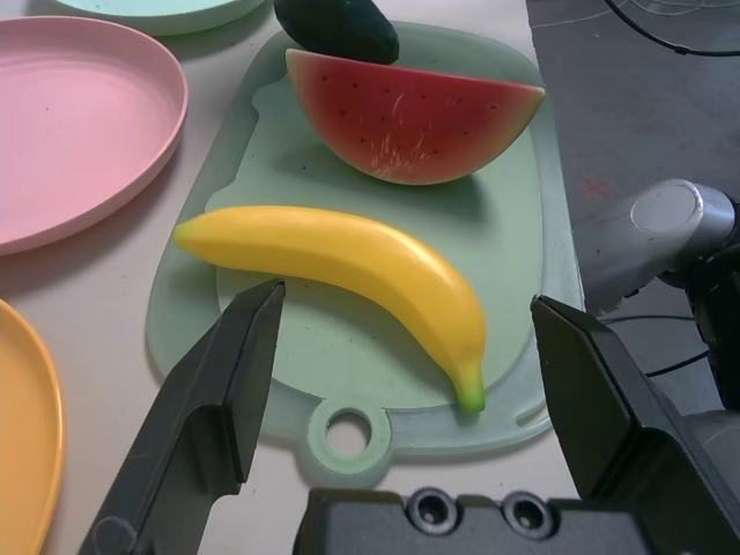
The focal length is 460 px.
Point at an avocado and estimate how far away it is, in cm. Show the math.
Position in the image: (335, 28)
Edges: (287, 32), (396, 32)
Span in pixels = 396 - 287 = 109 px
Real span ≈ 7.7 cm
Depth = focal length × real span / span in pixels = 460 × 7.7 / 109 = 32.5 cm
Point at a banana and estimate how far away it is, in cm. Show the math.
Position in the image: (365, 257)
Edges: (234, 207), (483, 348)
Span in pixels = √((483 - 234)² + (348 - 207)²) = 286 px
Real span ≈ 13.9 cm
Depth = focal length × real span / span in pixels = 460 × 13.9 / 286 = 22.4 cm
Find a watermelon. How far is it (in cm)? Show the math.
Position in the image: (407, 126)
Edges: (303, 109), (513, 141)
Span in pixels = √((513 - 303)² + (141 - 109)²) = 212 px
Real span ≈ 12.1 cm
Depth = focal length × real span / span in pixels = 460 × 12.1 / 212 = 26.3 cm
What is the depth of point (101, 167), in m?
0.279
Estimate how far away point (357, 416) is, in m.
0.210
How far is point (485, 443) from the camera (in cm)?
20.5
